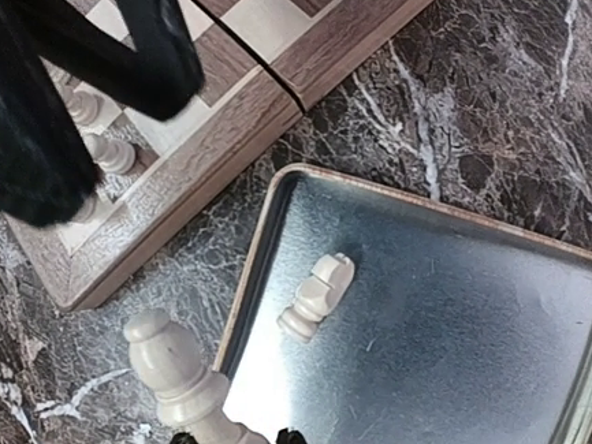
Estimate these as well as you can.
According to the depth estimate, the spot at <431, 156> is 7.8 in from the camera.
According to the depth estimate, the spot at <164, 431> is 8.2 in from the camera.
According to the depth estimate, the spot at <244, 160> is 7.9 in from the camera.
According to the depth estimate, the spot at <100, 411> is 8.4 in from the camera.
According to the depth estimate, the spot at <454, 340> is 7.5 in from the camera.
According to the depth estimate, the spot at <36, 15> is 3.6 in from the camera.
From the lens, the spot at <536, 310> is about 7.3 in away.
